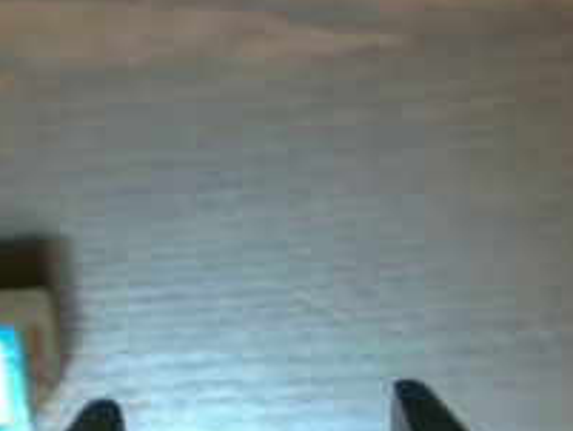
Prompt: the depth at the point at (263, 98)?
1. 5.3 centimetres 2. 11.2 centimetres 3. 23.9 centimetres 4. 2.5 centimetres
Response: 3

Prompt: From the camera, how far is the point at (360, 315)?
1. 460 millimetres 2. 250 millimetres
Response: 2

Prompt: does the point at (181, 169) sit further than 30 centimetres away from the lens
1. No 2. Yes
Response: 1

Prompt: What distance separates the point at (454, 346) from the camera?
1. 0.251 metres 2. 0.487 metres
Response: 1

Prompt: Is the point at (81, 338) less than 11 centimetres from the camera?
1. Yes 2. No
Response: 2

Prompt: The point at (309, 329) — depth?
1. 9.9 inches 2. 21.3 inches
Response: 1

